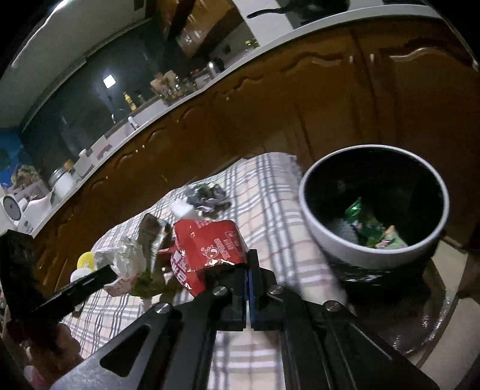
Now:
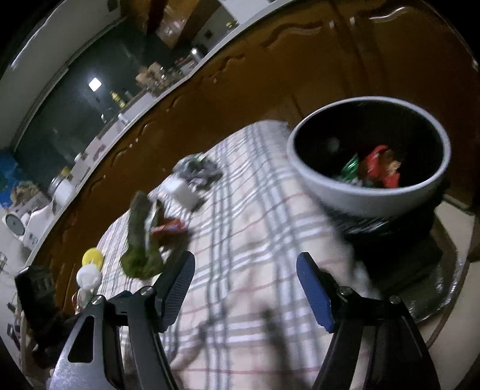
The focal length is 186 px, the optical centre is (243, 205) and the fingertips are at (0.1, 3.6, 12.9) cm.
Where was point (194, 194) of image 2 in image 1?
[201, 219]
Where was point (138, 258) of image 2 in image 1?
[143, 278]
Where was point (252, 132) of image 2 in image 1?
[263, 165]
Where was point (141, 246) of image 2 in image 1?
[147, 267]
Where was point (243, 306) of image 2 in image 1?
[245, 337]
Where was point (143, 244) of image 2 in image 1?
[149, 266]
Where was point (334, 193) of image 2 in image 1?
[337, 246]
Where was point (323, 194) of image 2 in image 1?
[327, 245]
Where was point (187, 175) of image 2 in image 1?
[196, 201]
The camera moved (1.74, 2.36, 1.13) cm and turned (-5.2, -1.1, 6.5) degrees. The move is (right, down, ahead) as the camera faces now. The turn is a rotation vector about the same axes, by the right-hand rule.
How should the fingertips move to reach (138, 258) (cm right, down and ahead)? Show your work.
Same point in image 1: (143, 278)
Lens distortion: large, but it has little effect on this depth
With the camera's turn undone = (143, 278) rotated by (5.2, 1.1, -6.5) degrees = (158, 269)
Shift in x = 158 - 138 = 20 px
Pixels from centre = 158 - 243 = -85 px
Depth = (focal length × move right - pixels from centre × move ahead) / shift = (186 × 1.74 - (-85) × 1.13) / 20 = (323.64 - (-96.05)) / 20 = 419.69 / 20 = 21.0 cm
Right of the camera ≈ -13.8 cm
Down from the camera ≈ 7.0 cm
From the fingertips = (right, down, depth) - fingertips = (-13.8, 7.0, 21.0) - (0.1, 3.6, 12.9) = (-13.9, 3.4, 8.1) cm
Between the fingers? no
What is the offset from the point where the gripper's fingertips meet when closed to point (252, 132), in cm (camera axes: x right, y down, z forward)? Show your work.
Same point in image 1: (263, 165)
Lens distortion: too large to triangulate
Depth by eye ≈ 33.0 cm
Right of the camera ≈ 1.7 cm
Down from the camera ≈ -13.7 cm
From the fingertips = (right, down, depth) - fingertips = (1.7, -13.7, 33.0) - (0.1, 3.6, 12.9) = (1.6, -17.3, 20.1) cm
Between the fingers? no
